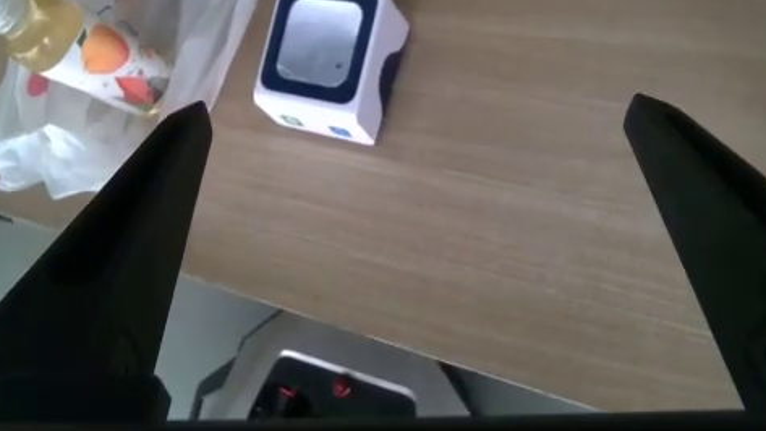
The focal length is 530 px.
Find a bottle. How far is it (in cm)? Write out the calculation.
Pixel: (80, 51)
Opposite edges: (46, 75), (83, 10)
Span in pixels = √((83 - 46)² + (75 - 10)²) = 75 px
Physical span ≈ 5.8 cm
Depth = focal length · physical span / span in pixels = 530 · 5.8 / 75 = 41.0 cm
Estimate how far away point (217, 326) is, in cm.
122.6
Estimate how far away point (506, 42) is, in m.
0.42
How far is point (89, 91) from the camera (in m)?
0.45
